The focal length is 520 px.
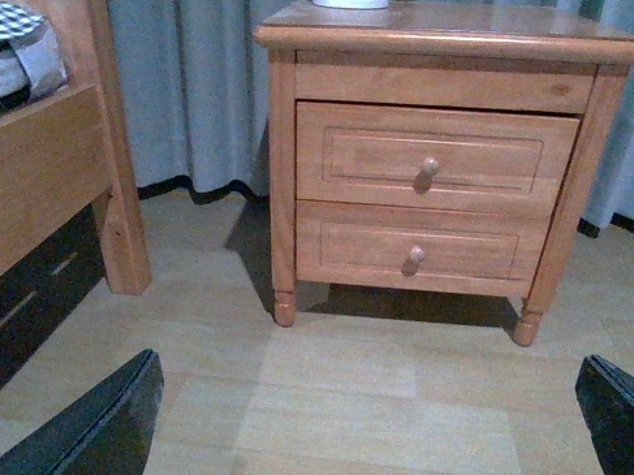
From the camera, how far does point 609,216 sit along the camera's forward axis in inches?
45.32

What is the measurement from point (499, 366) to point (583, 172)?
1.032 feet

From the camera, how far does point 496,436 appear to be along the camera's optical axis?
26.70 inches

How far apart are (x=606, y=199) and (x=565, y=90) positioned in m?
0.598

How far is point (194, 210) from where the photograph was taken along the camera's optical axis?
125.1 centimetres

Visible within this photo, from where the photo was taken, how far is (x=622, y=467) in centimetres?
8.4

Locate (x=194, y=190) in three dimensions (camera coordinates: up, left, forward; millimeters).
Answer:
(119, 312, 1339)

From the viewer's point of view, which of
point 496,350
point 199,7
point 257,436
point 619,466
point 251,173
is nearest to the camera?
point 619,466

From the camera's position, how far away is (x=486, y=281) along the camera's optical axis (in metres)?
0.784

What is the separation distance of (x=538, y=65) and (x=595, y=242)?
2.144ft

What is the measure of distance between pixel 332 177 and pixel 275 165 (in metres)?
0.082

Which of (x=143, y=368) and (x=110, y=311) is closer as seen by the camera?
(x=143, y=368)

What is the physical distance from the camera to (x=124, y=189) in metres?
0.851

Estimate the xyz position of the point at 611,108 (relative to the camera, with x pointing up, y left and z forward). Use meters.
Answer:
(0.158, -0.362, 0.640)

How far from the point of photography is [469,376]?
774 mm

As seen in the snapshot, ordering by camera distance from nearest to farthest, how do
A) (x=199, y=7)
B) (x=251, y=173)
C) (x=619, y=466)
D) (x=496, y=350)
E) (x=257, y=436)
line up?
(x=619, y=466) < (x=257, y=436) < (x=496, y=350) < (x=199, y=7) < (x=251, y=173)

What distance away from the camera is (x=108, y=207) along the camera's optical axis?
85.5 centimetres

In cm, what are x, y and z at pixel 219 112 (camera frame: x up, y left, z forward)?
(27.6, 21.6, 116.6)

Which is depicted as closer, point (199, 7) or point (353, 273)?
point (353, 273)

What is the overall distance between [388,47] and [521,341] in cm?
51.6

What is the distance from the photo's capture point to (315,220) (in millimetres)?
778

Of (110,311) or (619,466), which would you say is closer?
(619,466)

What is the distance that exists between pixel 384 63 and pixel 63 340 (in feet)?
2.168
